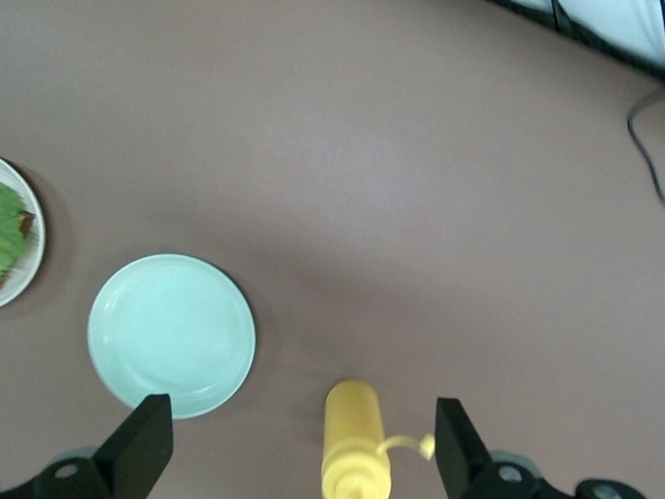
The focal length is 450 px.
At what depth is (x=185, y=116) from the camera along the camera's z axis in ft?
1.74

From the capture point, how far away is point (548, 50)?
1.674 ft

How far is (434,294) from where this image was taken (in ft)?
1.78

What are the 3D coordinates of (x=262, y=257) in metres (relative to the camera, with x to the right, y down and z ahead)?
(-0.085, 0.010, 0.545)

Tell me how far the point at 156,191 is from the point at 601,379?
0.59 meters

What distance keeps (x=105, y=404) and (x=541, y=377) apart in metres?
0.55

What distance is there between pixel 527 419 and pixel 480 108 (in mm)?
383

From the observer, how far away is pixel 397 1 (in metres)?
0.51

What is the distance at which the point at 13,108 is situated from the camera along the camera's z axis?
0.54 m

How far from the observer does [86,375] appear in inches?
22.35

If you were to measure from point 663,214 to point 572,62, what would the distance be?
0.21 metres

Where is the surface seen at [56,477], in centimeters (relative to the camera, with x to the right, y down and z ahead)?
(-6.3, 5.2, 10.4)

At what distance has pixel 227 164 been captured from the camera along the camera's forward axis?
1.756 feet

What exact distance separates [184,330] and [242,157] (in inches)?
8.72

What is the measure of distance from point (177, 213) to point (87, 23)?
24.4 centimetres

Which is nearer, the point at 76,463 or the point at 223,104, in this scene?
the point at 76,463

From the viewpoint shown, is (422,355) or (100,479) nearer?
(100,479)

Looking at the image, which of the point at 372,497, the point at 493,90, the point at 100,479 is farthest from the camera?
the point at 493,90

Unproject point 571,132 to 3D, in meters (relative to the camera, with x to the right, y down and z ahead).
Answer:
(0.280, -0.138, 0.518)

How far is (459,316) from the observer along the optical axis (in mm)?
544

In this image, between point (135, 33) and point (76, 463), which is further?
point (135, 33)

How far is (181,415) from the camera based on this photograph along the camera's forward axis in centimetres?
54.1

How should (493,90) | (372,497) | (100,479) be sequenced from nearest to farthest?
(100,479) < (372,497) < (493,90)
